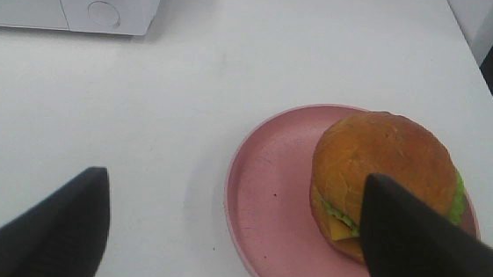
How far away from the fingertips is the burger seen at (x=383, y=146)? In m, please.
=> 0.215 meters.
